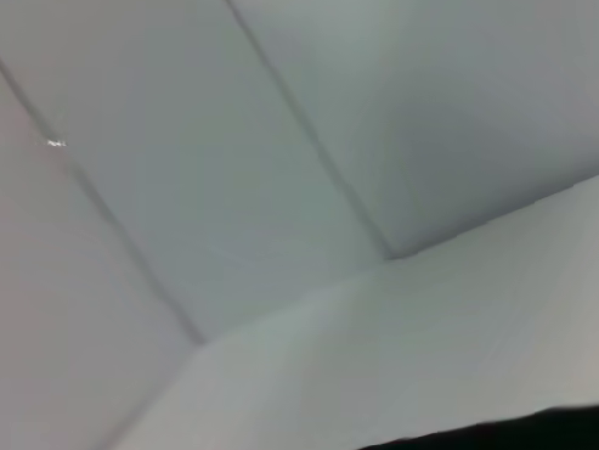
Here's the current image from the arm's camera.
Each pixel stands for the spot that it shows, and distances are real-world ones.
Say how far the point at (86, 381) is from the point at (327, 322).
Best guess: 13.9 inches.

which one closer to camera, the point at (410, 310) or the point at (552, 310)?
That's the point at (552, 310).

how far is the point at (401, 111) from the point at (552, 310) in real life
I'd say 14.1 inches.

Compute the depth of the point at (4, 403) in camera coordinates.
Approximately 36.9 inches.

